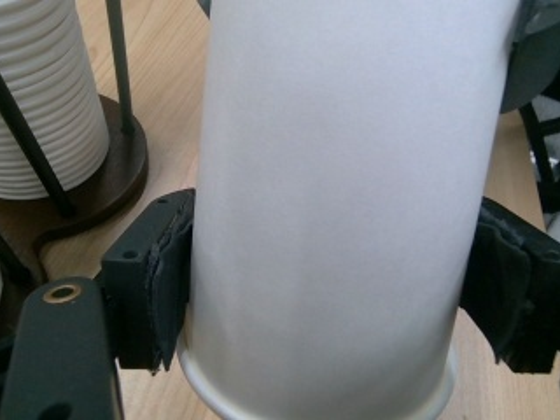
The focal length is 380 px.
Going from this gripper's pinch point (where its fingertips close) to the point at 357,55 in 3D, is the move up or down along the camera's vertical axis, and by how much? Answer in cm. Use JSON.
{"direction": "up", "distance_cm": 2.4}

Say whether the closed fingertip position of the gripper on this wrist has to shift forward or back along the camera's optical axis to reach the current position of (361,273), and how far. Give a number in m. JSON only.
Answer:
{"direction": "back", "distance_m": 0.048}

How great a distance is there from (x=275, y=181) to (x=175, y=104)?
22.9 cm

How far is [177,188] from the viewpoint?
227 mm

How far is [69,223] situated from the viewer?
0.19 m

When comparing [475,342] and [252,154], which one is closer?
[252,154]

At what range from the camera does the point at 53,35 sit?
0.15 m

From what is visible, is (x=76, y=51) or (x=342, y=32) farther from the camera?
(x=76, y=51)

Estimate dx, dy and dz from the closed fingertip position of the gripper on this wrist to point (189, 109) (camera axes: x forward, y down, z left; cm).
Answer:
(15.6, -7.3, 7.3)

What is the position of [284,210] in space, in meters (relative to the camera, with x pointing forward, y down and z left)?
(0.063, 0.000, -0.001)

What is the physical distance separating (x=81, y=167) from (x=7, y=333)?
0.09m

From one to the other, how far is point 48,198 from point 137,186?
4.5 cm

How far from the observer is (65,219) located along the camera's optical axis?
191 millimetres

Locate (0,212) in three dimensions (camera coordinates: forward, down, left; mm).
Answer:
(186, 1, 138)

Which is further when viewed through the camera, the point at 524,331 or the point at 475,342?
the point at 475,342

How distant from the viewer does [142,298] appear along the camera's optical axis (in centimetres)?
6.9

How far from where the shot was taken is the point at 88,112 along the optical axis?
0.19 m

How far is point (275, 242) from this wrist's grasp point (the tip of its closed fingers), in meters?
0.05

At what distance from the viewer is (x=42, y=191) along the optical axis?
0.19 m

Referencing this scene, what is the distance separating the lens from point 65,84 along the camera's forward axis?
16.6 cm

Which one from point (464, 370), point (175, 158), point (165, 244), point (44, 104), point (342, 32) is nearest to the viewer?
point (342, 32)

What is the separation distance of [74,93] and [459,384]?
23.2 centimetres

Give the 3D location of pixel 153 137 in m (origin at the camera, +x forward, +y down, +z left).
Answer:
(0.247, -0.047, 0.082)

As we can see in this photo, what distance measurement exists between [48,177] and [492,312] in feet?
0.58

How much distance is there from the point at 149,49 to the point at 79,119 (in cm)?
14.2

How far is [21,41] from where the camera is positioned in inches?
5.43

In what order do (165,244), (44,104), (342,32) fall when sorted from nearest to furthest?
1. (342,32)
2. (165,244)
3. (44,104)
